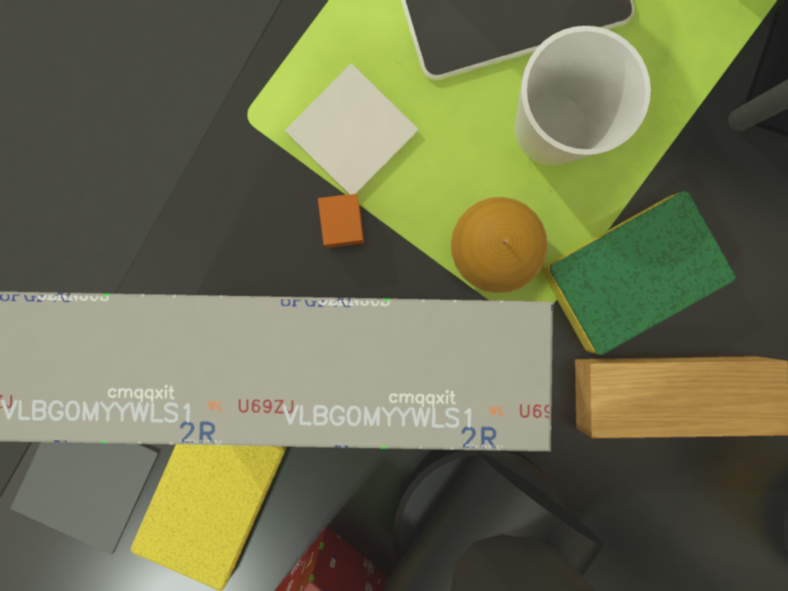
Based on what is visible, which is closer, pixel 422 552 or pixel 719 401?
pixel 422 552

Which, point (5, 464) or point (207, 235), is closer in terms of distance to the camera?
point (207, 235)

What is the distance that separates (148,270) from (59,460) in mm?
146

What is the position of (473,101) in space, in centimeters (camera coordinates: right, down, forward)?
(5.6, -13.6, 61.7)

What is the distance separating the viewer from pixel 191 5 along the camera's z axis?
156.1cm

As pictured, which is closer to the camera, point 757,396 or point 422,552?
point 422,552

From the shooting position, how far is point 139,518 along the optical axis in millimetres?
615

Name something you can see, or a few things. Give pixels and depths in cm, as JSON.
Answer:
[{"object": "sponge", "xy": [207, 509], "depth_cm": 59.1}, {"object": "tile", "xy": [85, 489], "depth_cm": 61.0}]

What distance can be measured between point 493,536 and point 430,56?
1.070 feet

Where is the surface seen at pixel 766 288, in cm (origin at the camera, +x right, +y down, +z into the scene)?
(26.2, -0.5, 61.7)

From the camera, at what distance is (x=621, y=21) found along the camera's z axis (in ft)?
2.000

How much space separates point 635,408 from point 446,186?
19.8 cm

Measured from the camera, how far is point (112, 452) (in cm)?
61.1

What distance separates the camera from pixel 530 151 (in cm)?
58.6

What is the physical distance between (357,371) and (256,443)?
4.3cm

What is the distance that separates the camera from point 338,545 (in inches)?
23.29

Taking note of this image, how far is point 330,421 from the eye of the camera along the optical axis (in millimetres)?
306

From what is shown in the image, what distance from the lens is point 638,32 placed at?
2.026 ft
